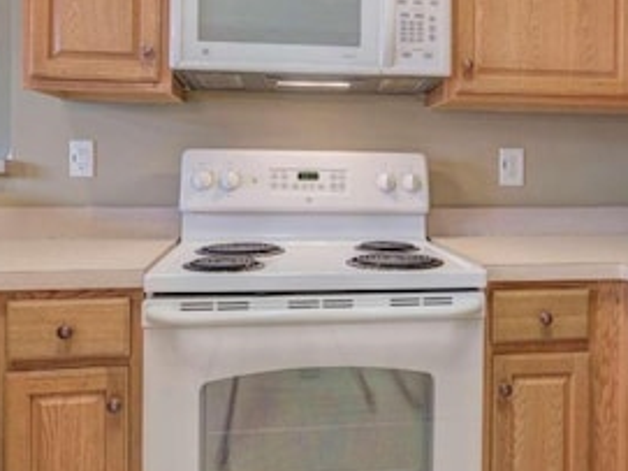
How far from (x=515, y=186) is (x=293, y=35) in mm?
931

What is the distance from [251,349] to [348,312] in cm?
22

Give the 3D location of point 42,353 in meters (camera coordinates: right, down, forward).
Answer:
(-0.58, 0.25, 1.48)

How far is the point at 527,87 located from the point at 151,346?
1218 millimetres

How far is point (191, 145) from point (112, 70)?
378 mm

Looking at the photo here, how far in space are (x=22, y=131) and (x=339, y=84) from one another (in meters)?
0.98

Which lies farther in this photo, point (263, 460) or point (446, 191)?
point (446, 191)

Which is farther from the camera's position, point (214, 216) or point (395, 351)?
point (214, 216)

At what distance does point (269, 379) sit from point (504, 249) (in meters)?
0.74

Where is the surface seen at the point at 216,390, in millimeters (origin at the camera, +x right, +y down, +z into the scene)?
(-203, 331, 1464)

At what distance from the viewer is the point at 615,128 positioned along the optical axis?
2.08 metres

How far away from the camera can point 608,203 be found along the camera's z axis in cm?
211

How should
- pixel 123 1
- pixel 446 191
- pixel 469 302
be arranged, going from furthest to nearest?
pixel 446 191, pixel 123 1, pixel 469 302

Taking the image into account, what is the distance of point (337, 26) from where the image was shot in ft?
5.45

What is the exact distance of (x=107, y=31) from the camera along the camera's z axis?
1.70 meters

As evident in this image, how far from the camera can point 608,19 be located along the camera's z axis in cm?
176

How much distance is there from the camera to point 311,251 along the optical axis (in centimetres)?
175

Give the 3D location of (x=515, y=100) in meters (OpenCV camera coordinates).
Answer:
(0.60, -0.40, 1.79)

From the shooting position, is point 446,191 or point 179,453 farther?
point 446,191

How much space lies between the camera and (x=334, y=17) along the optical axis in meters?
1.66

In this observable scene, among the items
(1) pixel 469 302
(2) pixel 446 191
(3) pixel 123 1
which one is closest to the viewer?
(1) pixel 469 302

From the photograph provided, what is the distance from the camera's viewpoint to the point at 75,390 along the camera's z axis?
1.49m

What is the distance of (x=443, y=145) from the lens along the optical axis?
2065 millimetres
